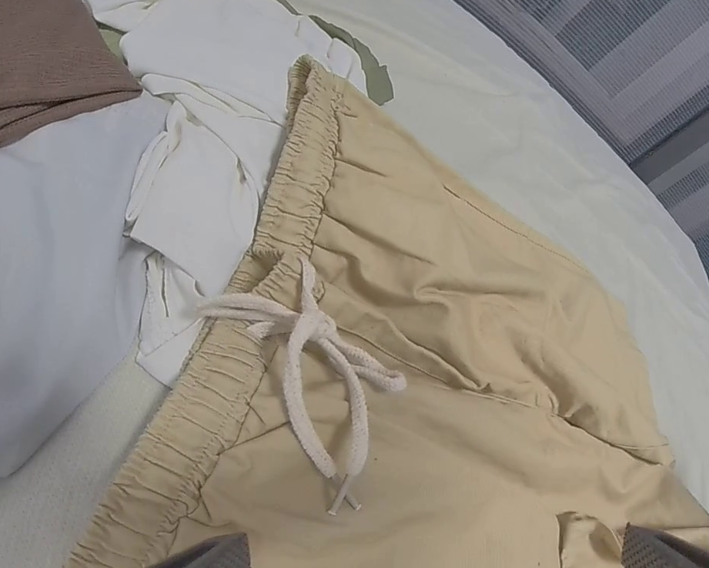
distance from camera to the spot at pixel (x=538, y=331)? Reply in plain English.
Looks like 269 millimetres.

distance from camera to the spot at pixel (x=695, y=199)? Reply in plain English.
Looks like 1010 millimetres.

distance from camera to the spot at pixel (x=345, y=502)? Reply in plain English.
Looks like 169 millimetres.

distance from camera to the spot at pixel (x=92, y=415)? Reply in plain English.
Looks like 150 millimetres.

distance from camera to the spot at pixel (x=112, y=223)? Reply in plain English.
Looks like 171 millimetres.

